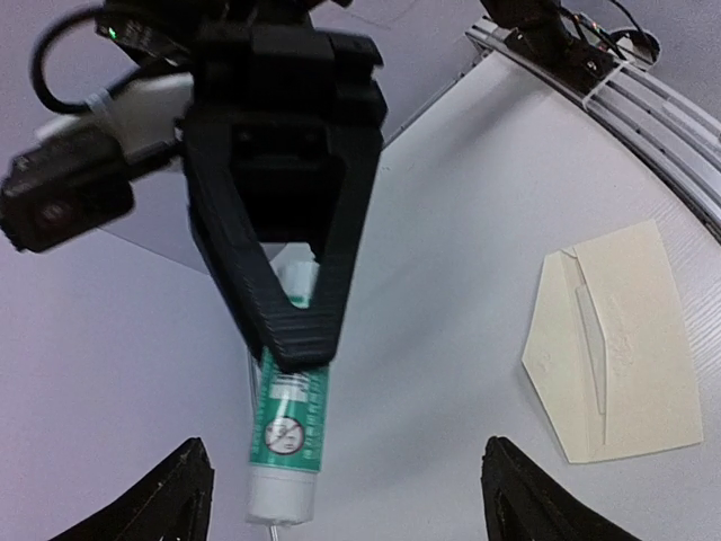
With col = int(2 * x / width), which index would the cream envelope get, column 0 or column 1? Column 1
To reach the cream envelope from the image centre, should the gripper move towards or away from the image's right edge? Towards
